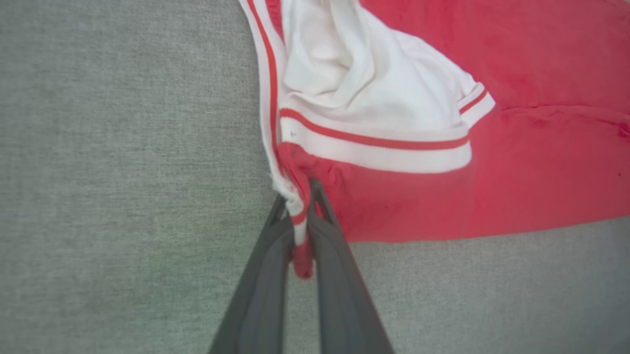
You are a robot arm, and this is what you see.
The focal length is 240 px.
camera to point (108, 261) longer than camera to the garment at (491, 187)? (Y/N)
N
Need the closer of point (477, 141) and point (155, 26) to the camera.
Going with point (155, 26).
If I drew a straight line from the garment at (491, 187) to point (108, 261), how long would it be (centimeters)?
Looks like 21.7 cm.
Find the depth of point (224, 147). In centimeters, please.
Point (224, 147) sits about 11.9 cm away.
